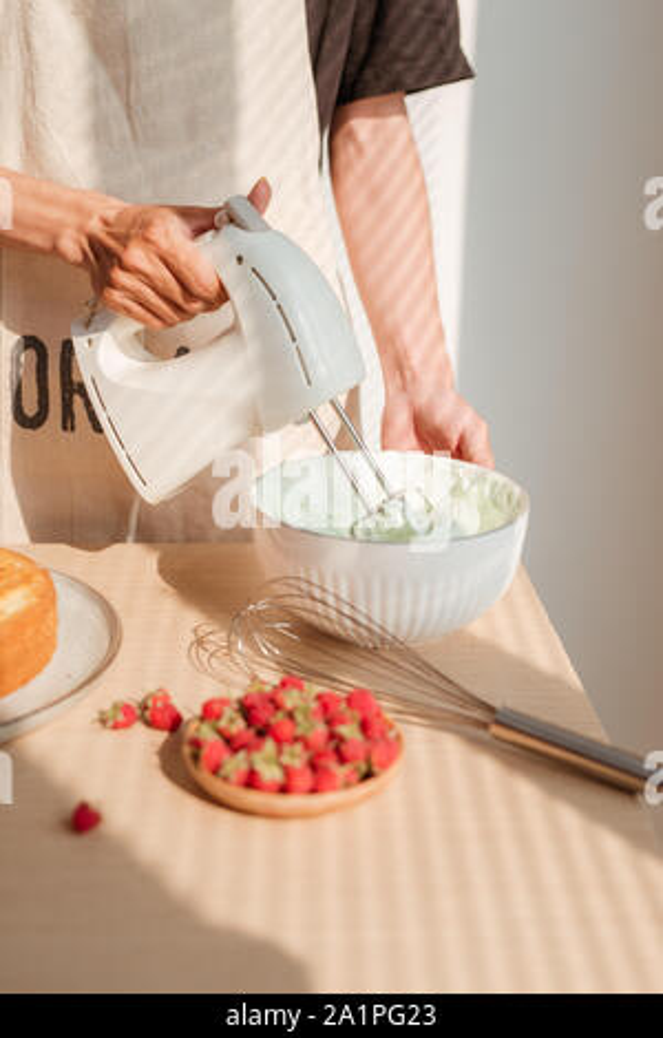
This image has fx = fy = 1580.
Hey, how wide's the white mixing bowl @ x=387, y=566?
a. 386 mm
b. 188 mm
b
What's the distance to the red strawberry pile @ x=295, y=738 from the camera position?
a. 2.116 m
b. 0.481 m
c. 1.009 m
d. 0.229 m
c
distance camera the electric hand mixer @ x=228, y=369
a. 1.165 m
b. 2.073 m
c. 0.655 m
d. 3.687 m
a
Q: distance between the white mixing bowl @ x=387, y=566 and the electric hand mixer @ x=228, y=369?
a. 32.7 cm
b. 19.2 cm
b
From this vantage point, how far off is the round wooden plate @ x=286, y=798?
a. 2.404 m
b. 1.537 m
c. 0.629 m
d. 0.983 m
d
